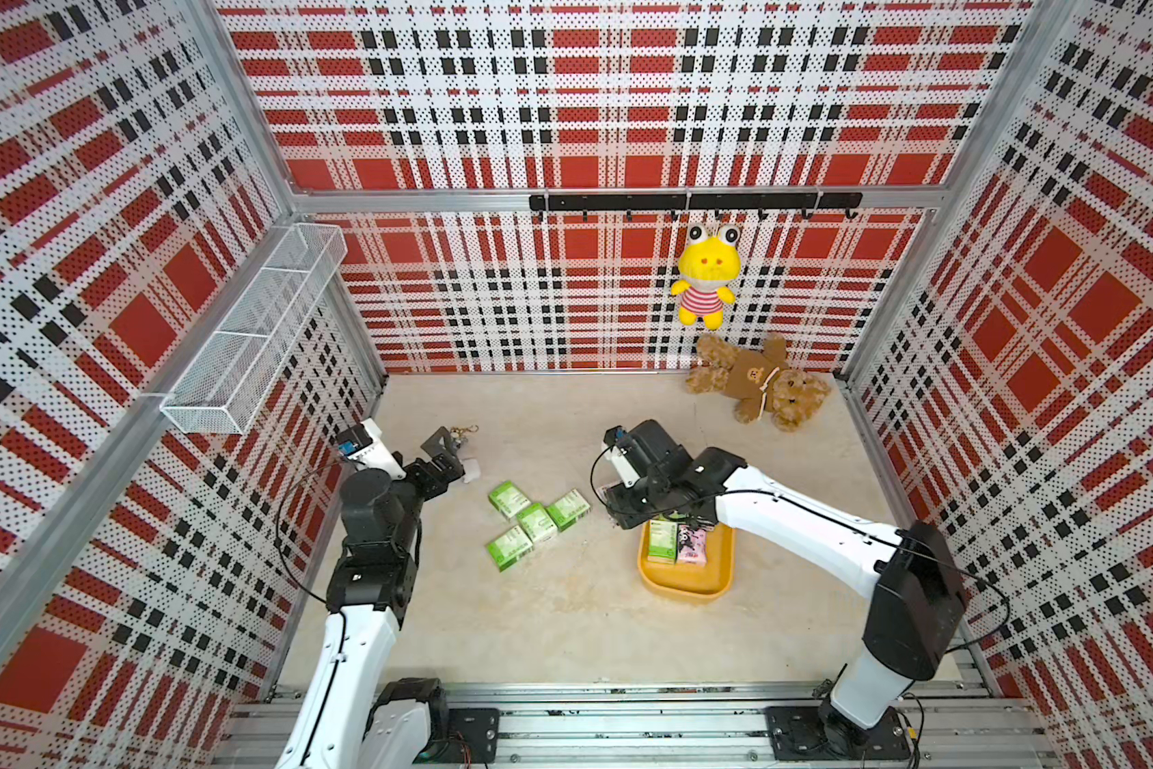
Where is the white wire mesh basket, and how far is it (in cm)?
(227, 384), 70.4 cm
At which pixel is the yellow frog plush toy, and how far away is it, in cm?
(703, 292), 100.3 cm
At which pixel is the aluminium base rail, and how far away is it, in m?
(571, 748), 0.743 m
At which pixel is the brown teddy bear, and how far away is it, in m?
(762, 383), 1.113 m
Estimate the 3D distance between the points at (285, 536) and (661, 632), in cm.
70.1
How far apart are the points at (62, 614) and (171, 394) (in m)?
0.26
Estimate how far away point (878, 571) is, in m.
0.46
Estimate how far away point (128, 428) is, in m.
0.59
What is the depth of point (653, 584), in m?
0.84
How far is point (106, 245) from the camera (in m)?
0.58
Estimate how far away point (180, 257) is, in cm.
68.5
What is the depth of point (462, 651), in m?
0.84
